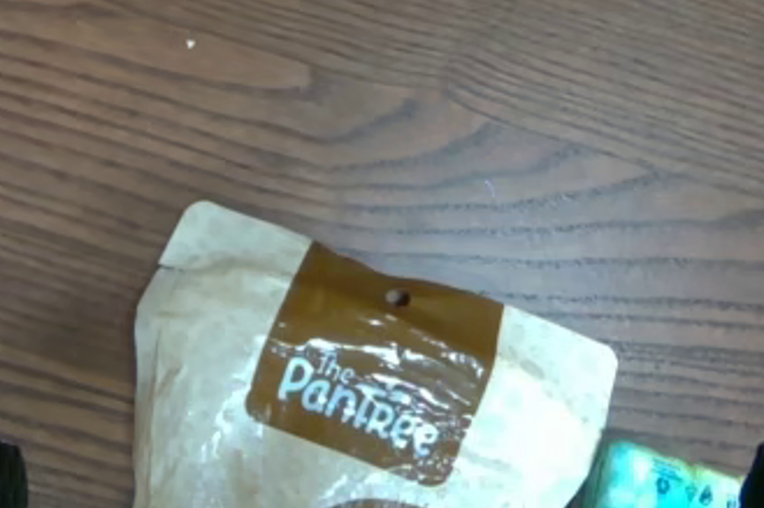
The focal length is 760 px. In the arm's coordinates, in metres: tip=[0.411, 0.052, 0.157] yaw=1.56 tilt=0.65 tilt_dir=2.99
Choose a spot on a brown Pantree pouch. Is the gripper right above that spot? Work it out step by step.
Brown Pantree pouch: at (370, 411)
Spot straight below the gripper: (326, 401)
Error right in the picture: about 0.013 m
Error up in the picture: about -0.003 m
Picture right, in the arm's axes = (cos(yaw), sin(yaw)) = (cos(1.56), sin(1.56)) = (0.011, 1.000)
Picture up, in the arm's axes = (-sin(yaw), cos(yaw)) = (-1.000, 0.011)
Move = error right * picture right + error up * picture up = 0.013 * (0.011, 1.000) + (-0.003) * (-1.000, 0.011) = (0.003, 0.013) m
Target = tip + move = (0.411, 0.052) + (0.003, 0.013) = (0.414, 0.065) m
Distance to move = sqrt(0.003^2 + 0.013^2) = 0.013 m
Lined up (within 0.02 m)? 0.013 < 0.02, so yes
